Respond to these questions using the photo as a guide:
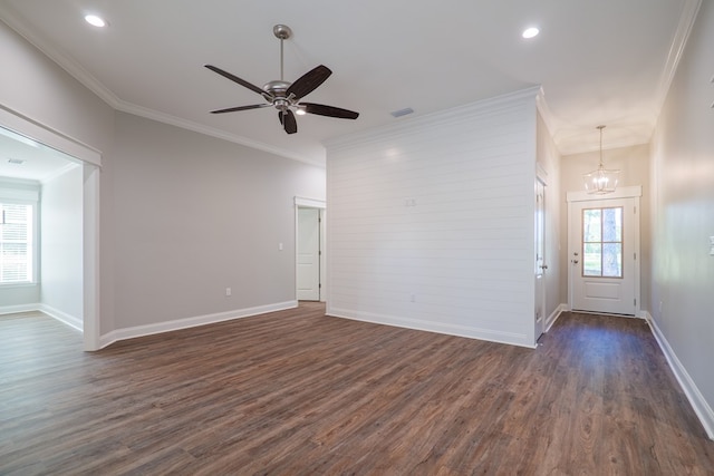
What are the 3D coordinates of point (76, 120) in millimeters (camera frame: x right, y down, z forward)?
(-3036, -1268, 3629)

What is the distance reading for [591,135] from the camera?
5598 mm

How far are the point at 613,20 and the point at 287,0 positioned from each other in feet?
8.84

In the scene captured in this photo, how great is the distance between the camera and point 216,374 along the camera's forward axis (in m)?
3.30

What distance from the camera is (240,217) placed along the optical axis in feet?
19.2

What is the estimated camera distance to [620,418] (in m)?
2.49

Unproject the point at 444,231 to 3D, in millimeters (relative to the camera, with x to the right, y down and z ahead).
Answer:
(1262, -96, 4832)

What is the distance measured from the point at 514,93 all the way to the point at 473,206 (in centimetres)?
148

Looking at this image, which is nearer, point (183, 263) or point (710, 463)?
point (710, 463)

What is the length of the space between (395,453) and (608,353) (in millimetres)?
3338

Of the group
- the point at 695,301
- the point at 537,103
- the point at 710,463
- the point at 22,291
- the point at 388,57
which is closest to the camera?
the point at 710,463

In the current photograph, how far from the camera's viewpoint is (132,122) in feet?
15.2

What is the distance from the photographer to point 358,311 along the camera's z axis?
573cm

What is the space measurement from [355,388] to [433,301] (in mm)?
2263

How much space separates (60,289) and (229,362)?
460 centimetres

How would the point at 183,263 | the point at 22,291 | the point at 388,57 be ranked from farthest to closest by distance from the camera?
1. the point at 22,291
2. the point at 183,263
3. the point at 388,57

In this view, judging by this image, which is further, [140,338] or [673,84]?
[140,338]

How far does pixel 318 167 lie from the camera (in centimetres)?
746

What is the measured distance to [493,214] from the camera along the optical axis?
14.5 feet

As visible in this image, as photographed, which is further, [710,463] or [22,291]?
[22,291]

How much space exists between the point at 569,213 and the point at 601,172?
1.06 metres

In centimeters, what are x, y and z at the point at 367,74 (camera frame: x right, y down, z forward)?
(12, -183, 374)

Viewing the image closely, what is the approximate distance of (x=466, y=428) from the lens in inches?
92.2
